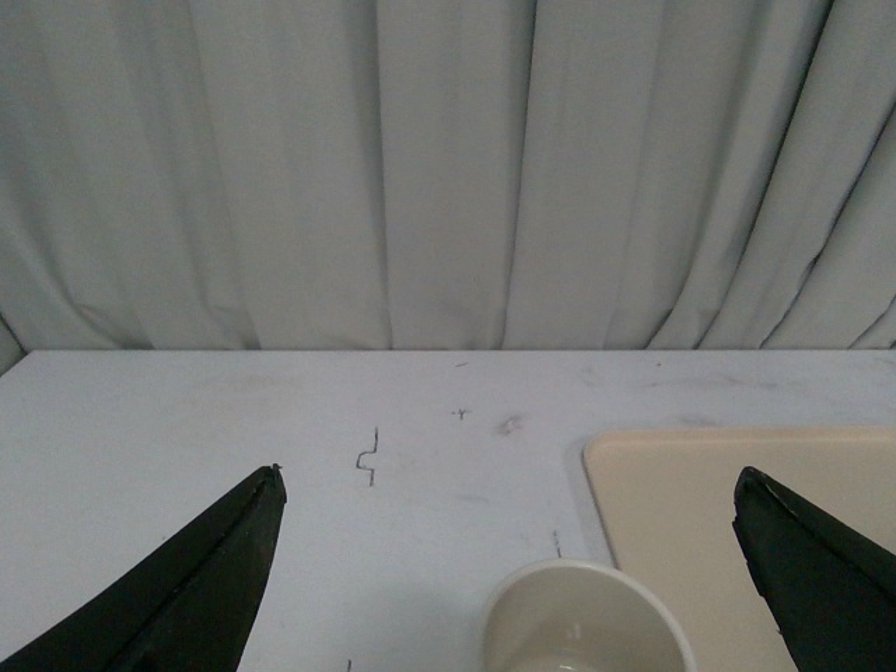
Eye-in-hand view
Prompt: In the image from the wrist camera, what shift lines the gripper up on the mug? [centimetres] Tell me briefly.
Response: Move 6.5 cm to the right and 21.1 cm down to align with the mug.

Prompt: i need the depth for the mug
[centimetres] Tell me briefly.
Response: Maybe 30.0 cm.

